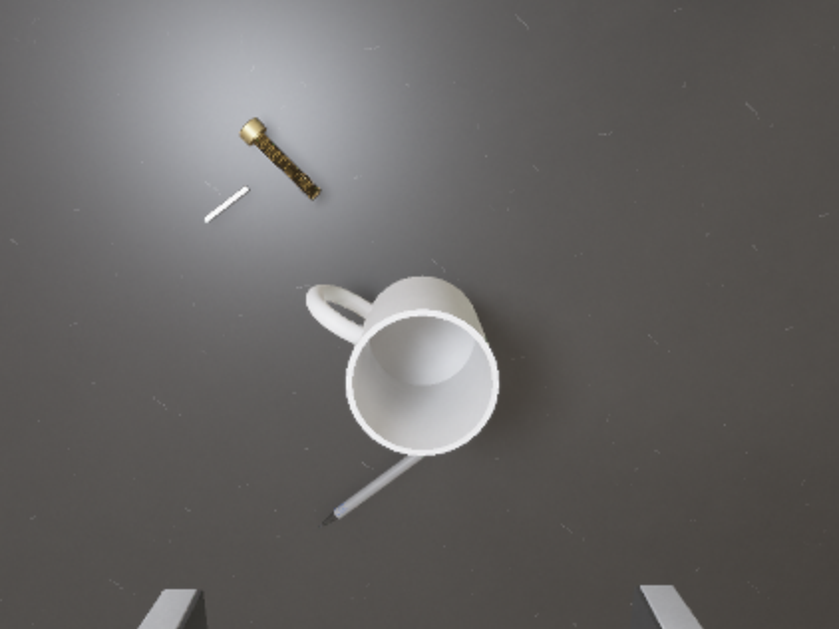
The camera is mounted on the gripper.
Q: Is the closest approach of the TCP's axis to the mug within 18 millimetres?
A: No
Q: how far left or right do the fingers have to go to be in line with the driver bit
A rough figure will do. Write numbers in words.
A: One hundred twenty millimetres left
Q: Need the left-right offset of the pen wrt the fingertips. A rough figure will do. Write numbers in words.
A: Thirty-two millimetres left
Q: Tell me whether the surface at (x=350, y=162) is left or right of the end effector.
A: Left
